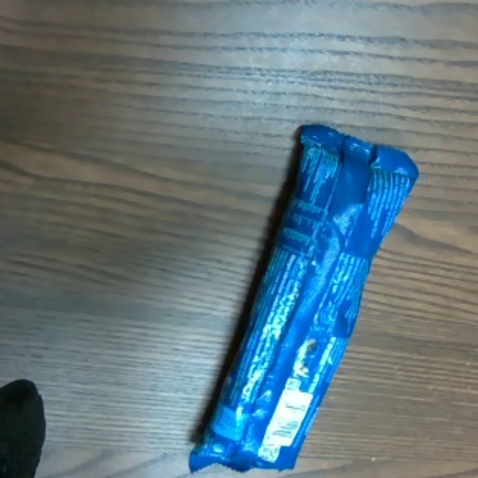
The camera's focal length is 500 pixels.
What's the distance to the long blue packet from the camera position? About 9.7 inches.
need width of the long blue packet About 2.3 inches.
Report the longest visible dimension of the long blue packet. About 7.4 inches.
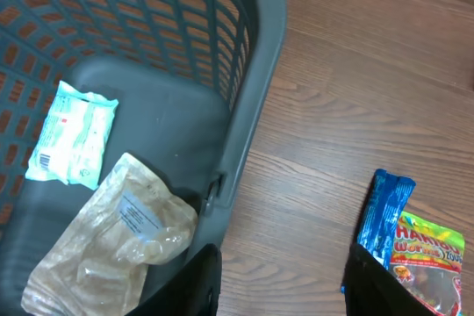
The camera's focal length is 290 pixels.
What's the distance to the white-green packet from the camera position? About 14.3 inches.
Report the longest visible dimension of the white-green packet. About 4.7 inches.
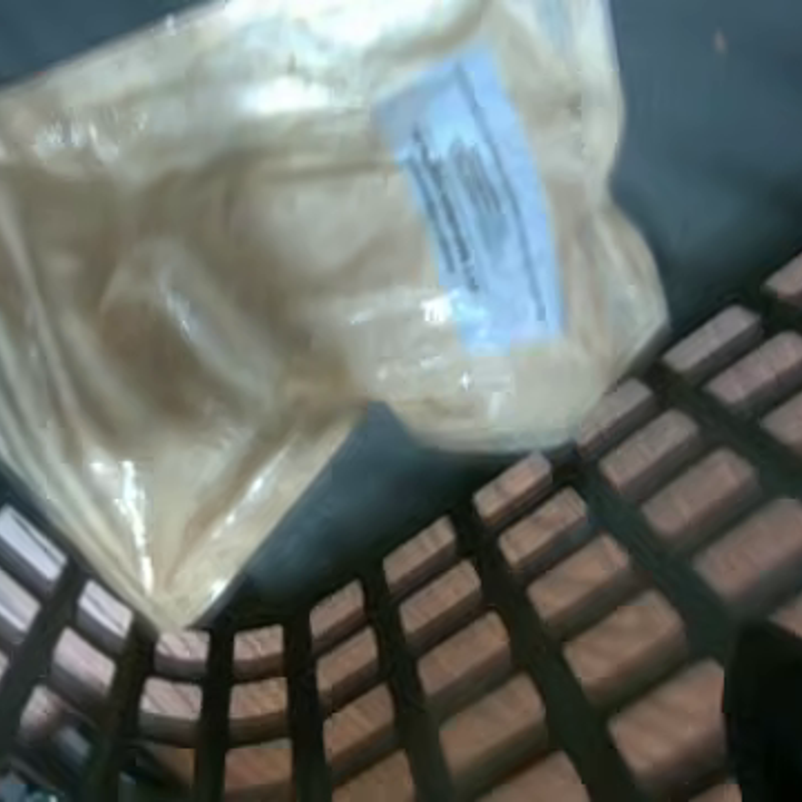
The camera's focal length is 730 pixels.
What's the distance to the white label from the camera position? About 7.2 inches.
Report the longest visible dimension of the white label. About 3.0 inches.
